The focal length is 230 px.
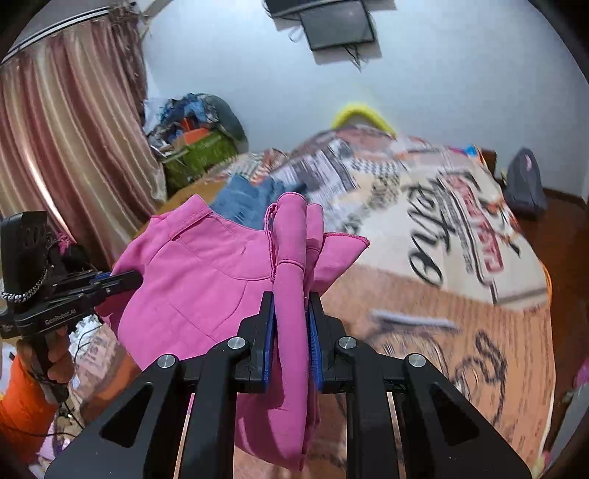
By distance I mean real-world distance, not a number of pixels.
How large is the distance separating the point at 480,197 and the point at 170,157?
180.2 cm

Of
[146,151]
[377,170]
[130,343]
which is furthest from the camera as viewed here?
[146,151]

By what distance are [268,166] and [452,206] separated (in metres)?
0.825

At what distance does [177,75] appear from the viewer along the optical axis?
1.381 metres

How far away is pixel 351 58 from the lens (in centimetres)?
97.5

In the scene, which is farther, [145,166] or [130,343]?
[145,166]

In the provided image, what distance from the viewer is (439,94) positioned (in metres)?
0.892

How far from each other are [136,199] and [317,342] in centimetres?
183.0

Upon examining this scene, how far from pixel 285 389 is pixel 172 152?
5.872 feet

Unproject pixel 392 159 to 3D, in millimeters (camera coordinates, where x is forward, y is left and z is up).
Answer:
(536, -283, 229)

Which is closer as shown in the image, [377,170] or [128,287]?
[128,287]

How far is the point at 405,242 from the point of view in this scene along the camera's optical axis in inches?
11.99

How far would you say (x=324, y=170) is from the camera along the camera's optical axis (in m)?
0.592

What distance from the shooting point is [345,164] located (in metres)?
0.564

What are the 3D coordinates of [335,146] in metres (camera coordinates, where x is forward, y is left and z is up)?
(0.626, -0.145, 0.295)

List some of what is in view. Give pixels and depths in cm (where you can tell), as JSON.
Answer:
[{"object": "bedspread", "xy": [442, 236], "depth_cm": 29.1}, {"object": "curtain", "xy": [66, 147]}]

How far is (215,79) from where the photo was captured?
4.419 feet

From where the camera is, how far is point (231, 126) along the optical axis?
1.517m
